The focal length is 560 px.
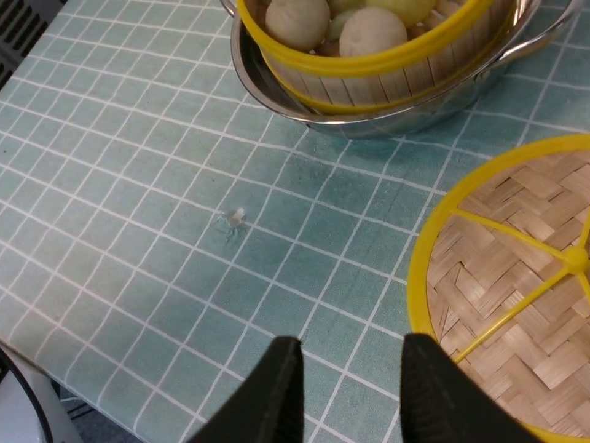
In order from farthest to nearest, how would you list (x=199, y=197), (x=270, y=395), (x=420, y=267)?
(x=199, y=197) > (x=420, y=267) > (x=270, y=395)

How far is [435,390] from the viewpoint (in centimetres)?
8.9

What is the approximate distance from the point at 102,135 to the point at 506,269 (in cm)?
49.1

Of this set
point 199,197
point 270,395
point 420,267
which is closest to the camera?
point 270,395

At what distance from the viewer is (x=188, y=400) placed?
44.4 cm

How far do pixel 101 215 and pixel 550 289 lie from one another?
44.7 centimetres

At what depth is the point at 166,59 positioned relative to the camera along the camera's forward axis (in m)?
0.672

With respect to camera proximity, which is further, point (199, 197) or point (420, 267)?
point (199, 197)

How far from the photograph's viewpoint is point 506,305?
0.342 m

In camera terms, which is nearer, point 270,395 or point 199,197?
point 270,395

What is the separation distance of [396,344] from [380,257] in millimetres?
71

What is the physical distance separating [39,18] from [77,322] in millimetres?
729

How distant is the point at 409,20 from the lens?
0.428 metres

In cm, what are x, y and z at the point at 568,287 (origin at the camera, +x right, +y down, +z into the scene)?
(16.6, 4.0, 33.0)

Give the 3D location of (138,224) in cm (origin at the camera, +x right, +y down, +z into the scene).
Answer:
(-15.4, 0.4, 56.4)

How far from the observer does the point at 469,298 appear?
0.356m

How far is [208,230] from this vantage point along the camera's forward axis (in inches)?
20.43

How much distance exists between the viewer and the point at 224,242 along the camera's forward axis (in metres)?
0.504

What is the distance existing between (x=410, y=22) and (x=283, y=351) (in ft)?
1.247

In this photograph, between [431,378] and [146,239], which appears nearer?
[431,378]

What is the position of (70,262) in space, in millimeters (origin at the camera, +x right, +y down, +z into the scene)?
(-228, 42, 586)

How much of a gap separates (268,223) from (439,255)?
16.6 centimetres

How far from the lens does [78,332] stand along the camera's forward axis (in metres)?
0.535
